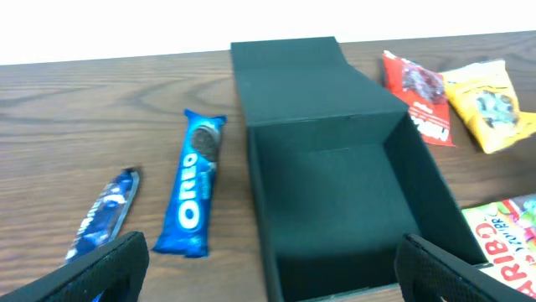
1. Sweeping your gaze from the left side of the picture, which of the box lid or the Oreo packet at column 182, row 239 would you notice earlier?
[1] the Oreo packet
[2] the box lid
1
2. To bring the box lid horizontally closer to the Oreo packet at column 182, row 239, is moving it leftward in the image the wrong way?
[1] yes
[2] no
2
3. Which is nearer to bumping into the bottom border of the picture: the box lid or the Oreo packet at column 182, row 239?
[1] the Oreo packet
[2] the box lid
1
